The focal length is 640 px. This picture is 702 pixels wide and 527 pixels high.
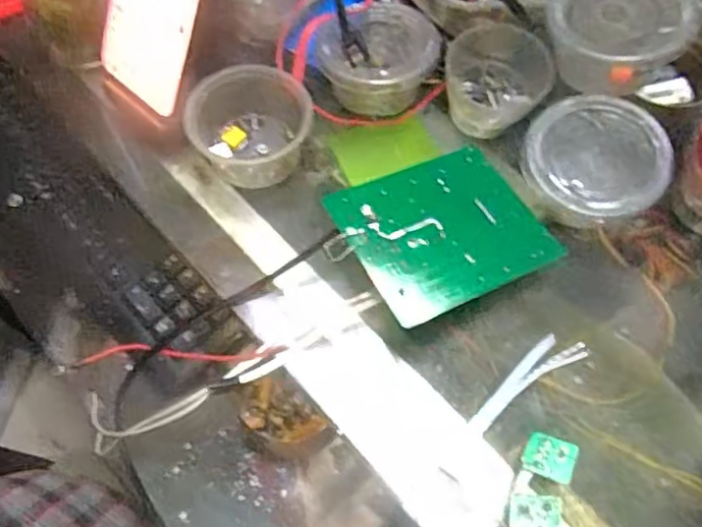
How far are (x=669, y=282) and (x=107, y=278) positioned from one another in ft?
1.38

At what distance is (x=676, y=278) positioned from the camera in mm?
451

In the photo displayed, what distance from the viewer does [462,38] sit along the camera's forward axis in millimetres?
414

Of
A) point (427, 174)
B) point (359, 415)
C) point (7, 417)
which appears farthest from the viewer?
point (7, 417)

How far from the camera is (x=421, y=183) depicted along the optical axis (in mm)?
390

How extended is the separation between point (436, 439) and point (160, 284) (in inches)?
10.28

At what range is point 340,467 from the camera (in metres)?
0.45

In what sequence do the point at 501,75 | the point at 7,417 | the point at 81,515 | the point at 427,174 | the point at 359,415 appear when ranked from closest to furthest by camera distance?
the point at 359,415 → the point at 427,174 → the point at 501,75 → the point at 81,515 → the point at 7,417

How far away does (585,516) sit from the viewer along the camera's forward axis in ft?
1.09

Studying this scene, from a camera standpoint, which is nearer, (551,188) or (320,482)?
(551,188)

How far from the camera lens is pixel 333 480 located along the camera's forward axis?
44.8 centimetres

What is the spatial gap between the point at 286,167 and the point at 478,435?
0.660ft

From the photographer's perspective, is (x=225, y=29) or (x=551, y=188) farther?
(x=225, y=29)

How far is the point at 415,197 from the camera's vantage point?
0.39 metres

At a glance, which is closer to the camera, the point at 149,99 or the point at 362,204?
the point at 362,204

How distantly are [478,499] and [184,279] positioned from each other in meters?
0.28

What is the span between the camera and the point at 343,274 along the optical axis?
1.287ft

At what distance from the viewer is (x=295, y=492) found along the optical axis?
445 millimetres

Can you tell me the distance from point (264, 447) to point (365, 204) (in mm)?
198

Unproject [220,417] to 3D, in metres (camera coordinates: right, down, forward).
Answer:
(-0.096, 0.113, 0.464)

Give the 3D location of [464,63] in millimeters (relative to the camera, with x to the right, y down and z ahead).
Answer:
(75, -133, 429)

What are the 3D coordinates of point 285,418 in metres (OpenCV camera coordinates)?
(-0.048, 0.112, 0.459)

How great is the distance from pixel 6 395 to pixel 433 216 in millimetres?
1061
